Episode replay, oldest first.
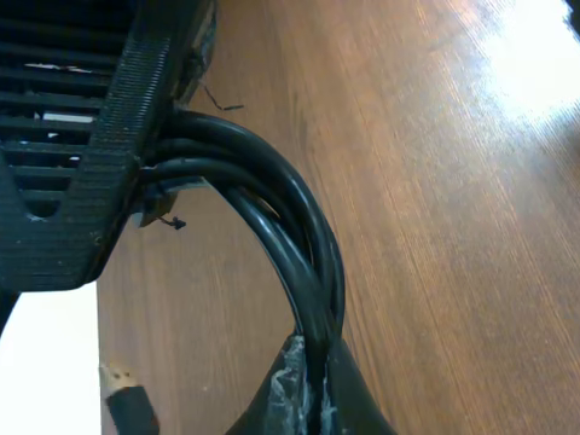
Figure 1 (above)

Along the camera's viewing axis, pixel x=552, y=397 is 307 mm out.
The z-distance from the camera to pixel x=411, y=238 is 406 mm.
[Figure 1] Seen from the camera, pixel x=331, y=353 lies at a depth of 81 mm.
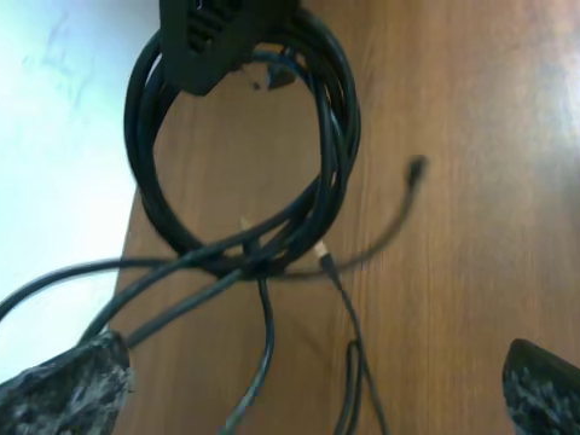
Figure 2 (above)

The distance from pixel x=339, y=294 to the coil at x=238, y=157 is 269 mm.
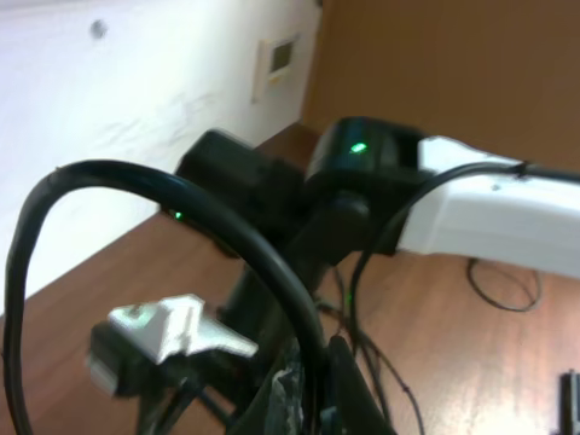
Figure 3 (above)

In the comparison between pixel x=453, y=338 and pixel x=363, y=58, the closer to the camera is pixel x=453, y=338.
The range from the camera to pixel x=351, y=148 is 228 mm.
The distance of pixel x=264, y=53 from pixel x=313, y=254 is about 631 mm.
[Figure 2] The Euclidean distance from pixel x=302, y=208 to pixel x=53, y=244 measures 526 mm.
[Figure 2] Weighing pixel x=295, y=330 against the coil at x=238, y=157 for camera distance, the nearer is pixel x=295, y=330.
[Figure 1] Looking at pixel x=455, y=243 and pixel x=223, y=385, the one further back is pixel x=223, y=385.
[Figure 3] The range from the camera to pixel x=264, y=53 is 761 mm.
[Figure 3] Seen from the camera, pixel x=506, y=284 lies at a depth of 750 mm.
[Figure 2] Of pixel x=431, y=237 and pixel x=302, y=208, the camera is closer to pixel x=302, y=208.
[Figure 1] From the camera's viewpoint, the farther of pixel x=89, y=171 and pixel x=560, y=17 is pixel x=560, y=17.
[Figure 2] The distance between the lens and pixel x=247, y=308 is 520 mm.
